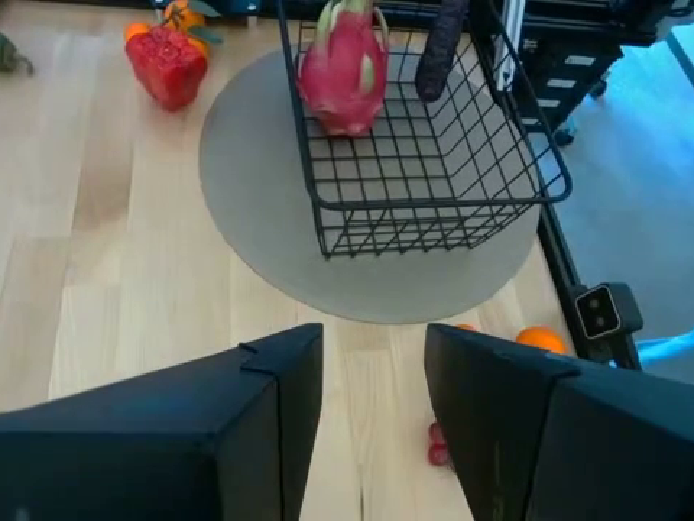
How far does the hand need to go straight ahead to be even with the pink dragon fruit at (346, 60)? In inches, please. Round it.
Roughly 15 in ahead of the tips.

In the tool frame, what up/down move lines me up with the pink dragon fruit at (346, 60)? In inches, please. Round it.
Go 3 in up.

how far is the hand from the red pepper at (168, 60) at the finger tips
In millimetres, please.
Estimated at 436 mm.

